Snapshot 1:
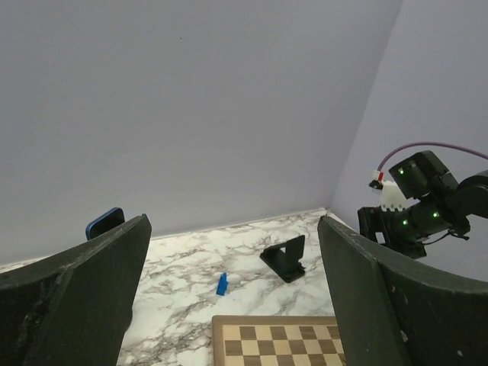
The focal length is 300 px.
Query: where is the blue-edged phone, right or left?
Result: Left
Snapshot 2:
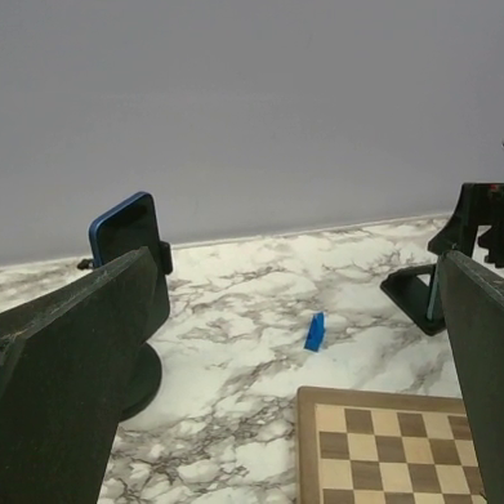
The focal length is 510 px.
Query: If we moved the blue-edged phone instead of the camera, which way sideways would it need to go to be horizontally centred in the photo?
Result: Right
